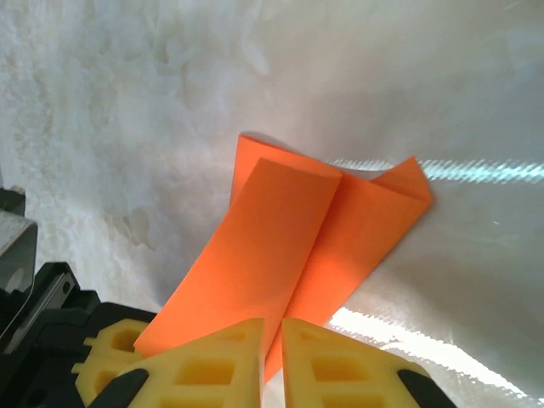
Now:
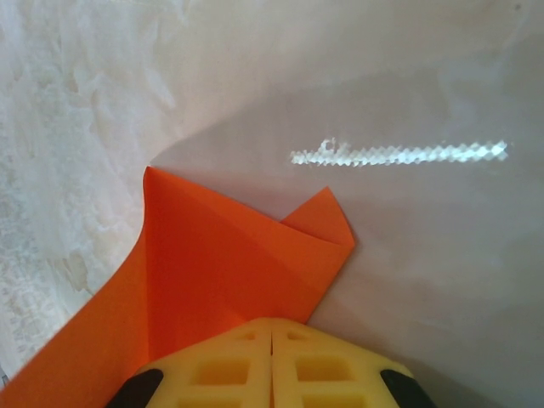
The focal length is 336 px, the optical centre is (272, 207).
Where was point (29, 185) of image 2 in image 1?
[97, 150]
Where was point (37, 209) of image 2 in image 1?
[102, 171]
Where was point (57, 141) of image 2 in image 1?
[137, 107]
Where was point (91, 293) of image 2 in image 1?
[151, 248]
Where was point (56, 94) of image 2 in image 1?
[143, 65]
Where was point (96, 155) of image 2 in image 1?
[178, 118]
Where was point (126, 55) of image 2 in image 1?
[224, 30]
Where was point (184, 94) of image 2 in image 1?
[278, 61]
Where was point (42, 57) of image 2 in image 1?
[135, 33]
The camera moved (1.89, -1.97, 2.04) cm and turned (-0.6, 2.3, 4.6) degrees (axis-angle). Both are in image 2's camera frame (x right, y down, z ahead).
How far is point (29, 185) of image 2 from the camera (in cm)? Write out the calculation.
Match in image 1: (97, 150)
Lens distortion: small
Corrected for the turn = (97, 150) rotated by (0.6, -2.3, -4.6) degrees = (75, 160)
Disparity in x = 75 − 29 = 46 px
Pixels from centre = 75 − 272 = -197 px
Depth = (focal length × move right − pixels from centre × move ahead) / disparity = (336 × 1.89 − (-197) × 2.04) / 46 = (635.04 − (-401.88)) / 46 = 1036.92 / 46 = 22.5 cm
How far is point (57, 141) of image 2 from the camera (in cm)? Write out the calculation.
Match in image 1: (137, 107)
Lens distortion: small
Corrected for the turn = (137, 107) rotated by (0.6, -2.3, -4.6) degrees = (113, 113)
Disparity in x = 113 − 57 = 56 px
Pixels from centre = 113 − 272 = -159 px
Depth = (focal length × move right − pixels from centre × move ahead) / disparity = (336 × 1.89 − (-159) × 2.04) / 56 = (635.04 − (-324.36)) / 56 = 959.4 / 56 = 17.1 cm
